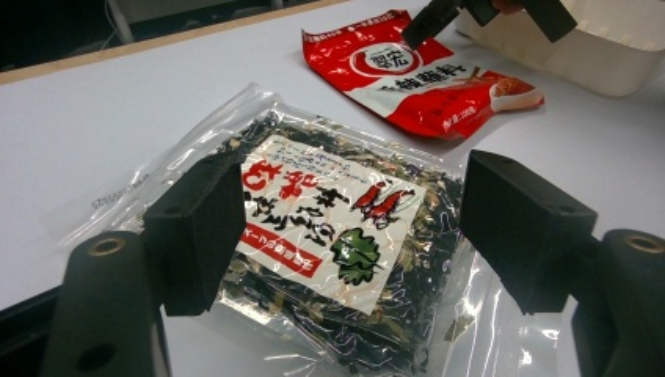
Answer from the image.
I want to know how far the bag near (330, 236) is from the camera. Roughly is fine. Answer: Close to 19 centimeters.
What's the range from the camera to the point at (519, 278)? Roughly is fine. Answer: The depth is 8 centimeters.
nearer the camera? the red packet near (424, 74) or the point at (581, 175) Answer: The point at (581, 175) is nearer the lens.
does the point at (436, 333) sit further than 10 centimeters away from the lens Answer: yes
Next, the distance between the bag near (330, 236) and the red packet near (424, 74). Roughly is fine. Answer: 24 centimeters
